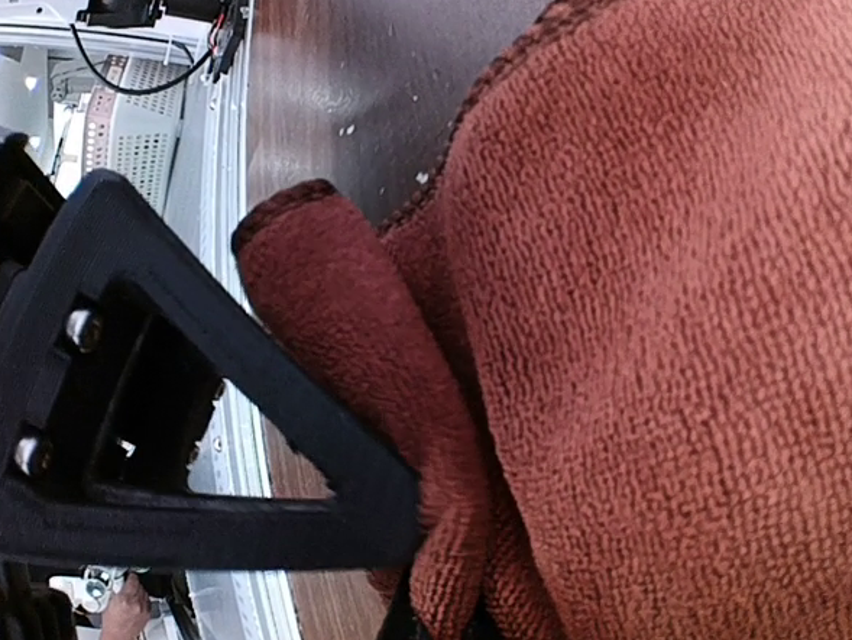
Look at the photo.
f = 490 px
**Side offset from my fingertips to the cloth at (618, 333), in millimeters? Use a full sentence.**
Compared with the fingertips, the cloth at (618, 333) sits off to the side by 21 mm right.

